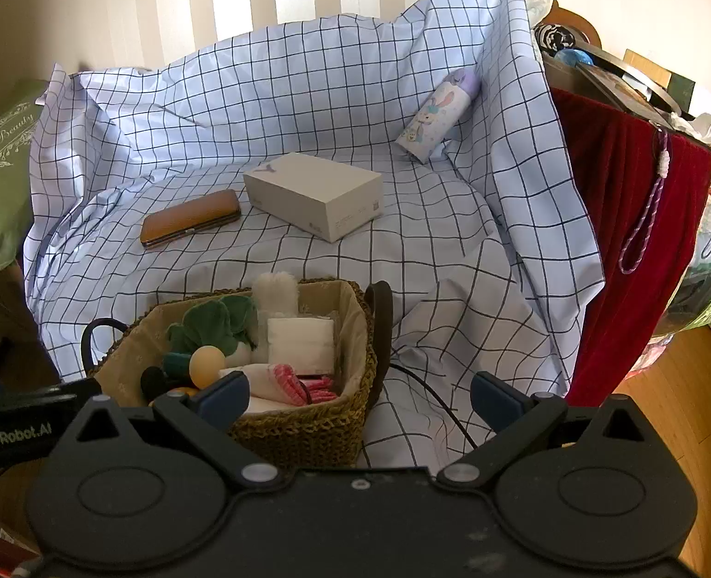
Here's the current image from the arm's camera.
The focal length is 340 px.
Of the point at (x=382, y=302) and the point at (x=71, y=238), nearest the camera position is the point at (x=382, y=302).
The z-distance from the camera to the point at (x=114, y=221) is 0.45 m.
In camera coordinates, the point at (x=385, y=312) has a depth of 0.23 m.
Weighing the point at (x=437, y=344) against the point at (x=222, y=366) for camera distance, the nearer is the point at (x=222, y=366).
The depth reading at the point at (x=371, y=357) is 0.22 m.
